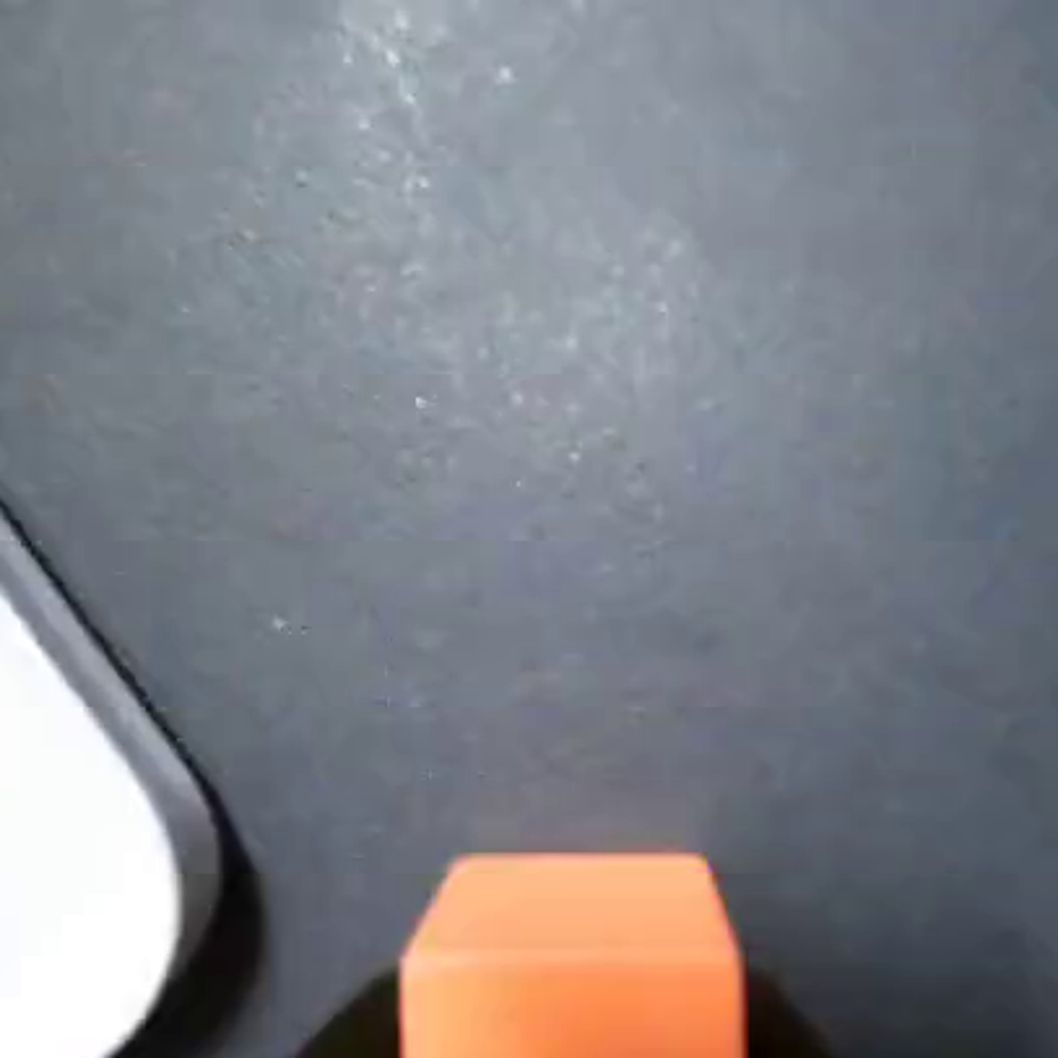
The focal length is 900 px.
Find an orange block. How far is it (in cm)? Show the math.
Position in the image: (575, 1046)
Opposite edges: (401, 1050), (747, 1050)
Span in pixels = 747 − 401 = 346 px
True span ≈ 3.1 cm
Depth = focal length × true span / span in pixels = 900 × 3.1 / 346 = 8.1 cm
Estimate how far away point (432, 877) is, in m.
0.11
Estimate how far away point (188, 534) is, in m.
0.11
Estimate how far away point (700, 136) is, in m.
0.10
